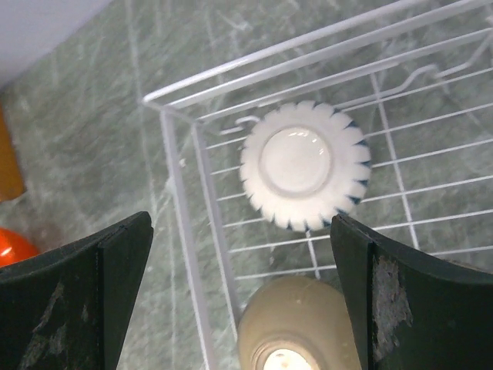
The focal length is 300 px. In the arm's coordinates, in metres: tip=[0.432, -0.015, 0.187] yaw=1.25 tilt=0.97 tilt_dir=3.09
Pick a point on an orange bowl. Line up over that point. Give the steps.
Orange bowl: pixel (16, 250)
Going straight down, the gripper lands at: (287, 209)
Gap right in the image ~ -0.377 m
Gap up in the image ~ -0.065 m
Image right, in the arm's axes = (cos(yaw), sin(yaw)) = (cos(1.25), sin(1.25)) = (0.315, 0.949)
Image up, in the arm's axes = (-sin(yaw), cos(yaw)) = (-0.949, 0.315)
Move = gap right * image right + gap up * image up = -0.377 * (0.315, 0.949) + (-0.065) * (-0.949, 0.315) = (-0.057, -0.378) m
Goal = tip + move = (0.432, -0.015) + (-0.057, -0.378) = (0.375, -0.393) m
Distance to move = sqrt((-0.057)**2 + (-0.378)**2) = 0.382 m
Already lined up (within 0.02 m)? 0.382 >= 0.02, so no
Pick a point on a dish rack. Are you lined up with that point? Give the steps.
Dish rack: pixel (228, 85)
Going straight down, the gripper lands at: (287, 209)
Gap right in the image ~ -0.043 m
Gap up in the image ~ 0.094 m
Image right, in the arm's axes = (cos(yaw), sin(yaw)) = (cos(1.25), sin(1.25)) = (0.315, 0.949)
Image up, in the arm's axes = (-sin(yaw), cos(yaw)) = (-0.949, 0.315)
Move = gap right * image right + gap up * image up = -0.043 * (0.315, 0.949) + 0.094 * (-0.949, 0.315) = (-0.103, -0.011) m
Goal = tip + move = (0.432, -0.015) + (-0.103, -0.011) = (0.329, -0.026) m
Distance to move = sqrt((-0.103)**2 + (-0.011)**2) = 0.104 m
Lined up (within 0.02 m)? 0.104 >= 0.02, so no
